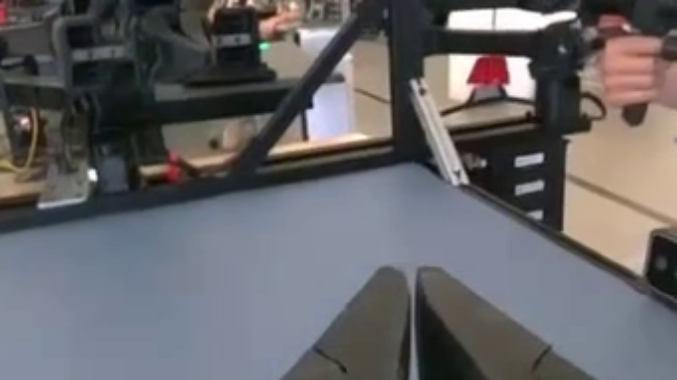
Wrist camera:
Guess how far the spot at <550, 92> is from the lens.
Roughly 87.5 cm from the viewpoint.
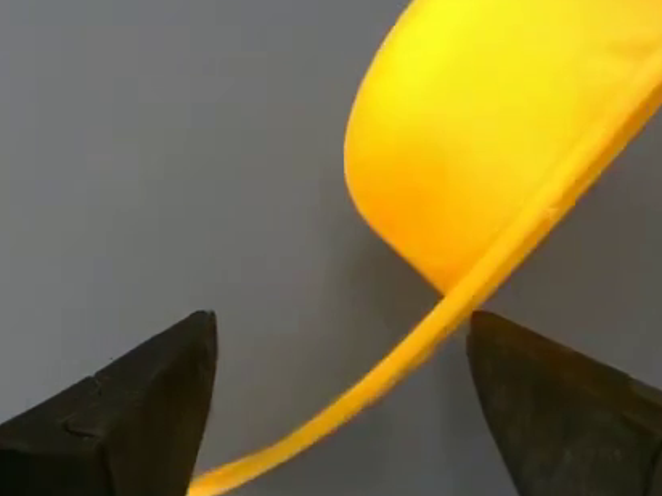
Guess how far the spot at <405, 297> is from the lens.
Roughly 12.7 cm from the viewpoint.
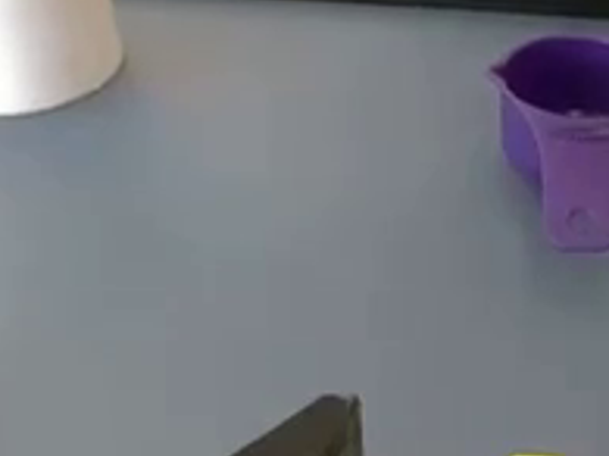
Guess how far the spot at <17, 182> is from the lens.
Roughly 48.9 cm from the viewpoint.
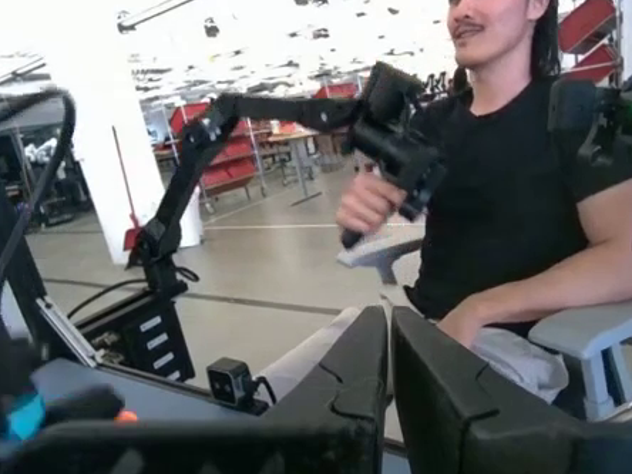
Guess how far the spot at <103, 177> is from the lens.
Roughly 374.7 cm from the viewpoint.
